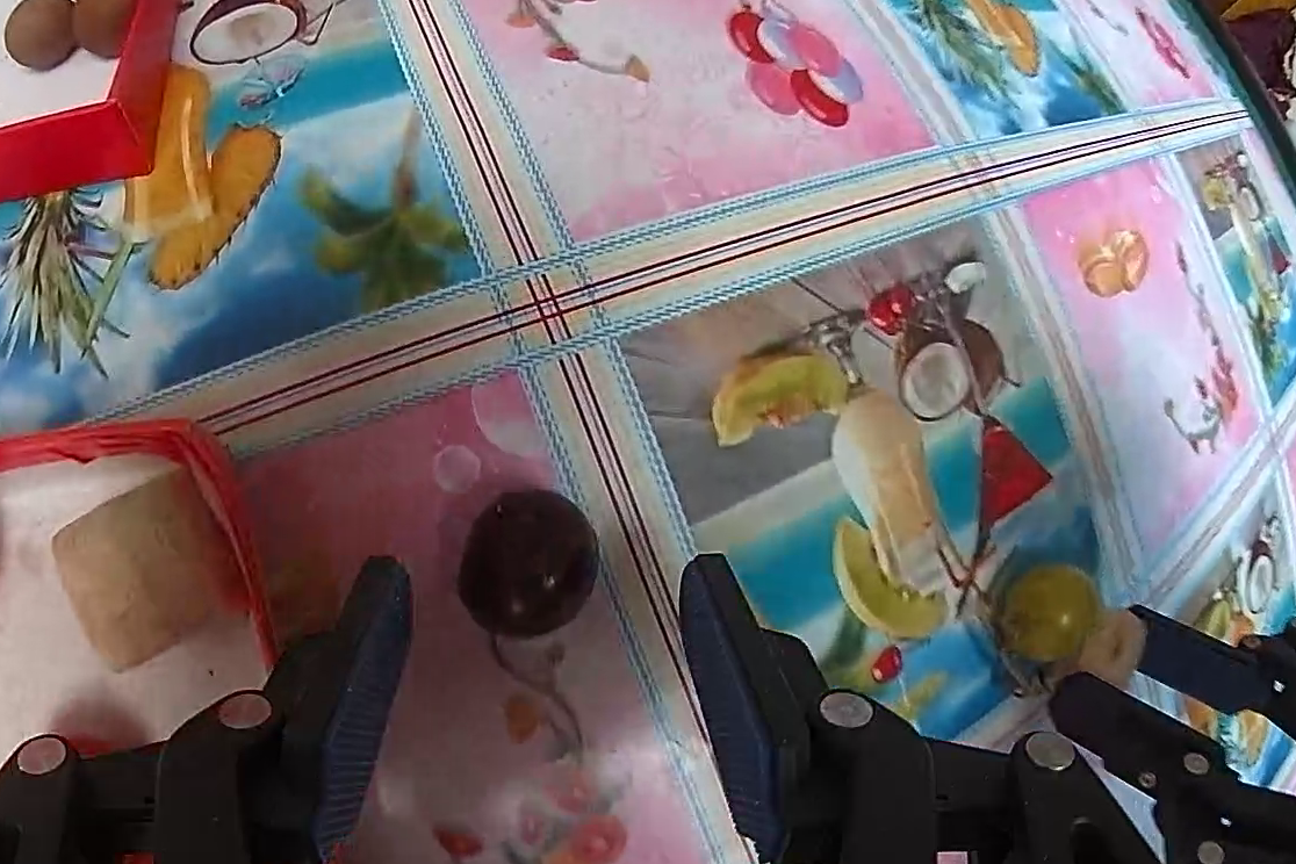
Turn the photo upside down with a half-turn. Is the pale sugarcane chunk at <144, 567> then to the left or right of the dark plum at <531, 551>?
right

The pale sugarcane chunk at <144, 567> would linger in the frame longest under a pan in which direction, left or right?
left

